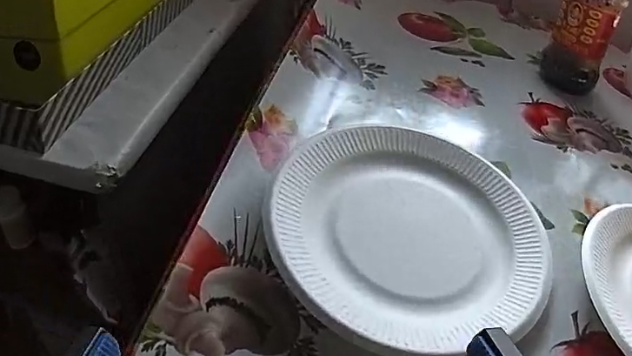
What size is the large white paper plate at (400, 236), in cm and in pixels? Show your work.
Actual span ≈ 17.1 cm
Edge pixels: (274, 178), (540, 311)
Apparent span = sqrt((540 - 274)^2 + (311 - 178)^2) = 297 px
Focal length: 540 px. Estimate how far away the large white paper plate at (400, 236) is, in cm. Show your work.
Depth = focal length * actual span / apparent span = 540 * 17.1 / 297 = 31.1 cm
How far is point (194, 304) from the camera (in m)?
0.264
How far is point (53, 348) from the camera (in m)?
0.779
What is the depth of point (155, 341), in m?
0.242
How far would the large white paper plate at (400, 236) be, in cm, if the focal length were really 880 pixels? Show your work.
Depth = focal length * actual span / apparent span = 880 * 17.1 / 297 = 50.7 cm
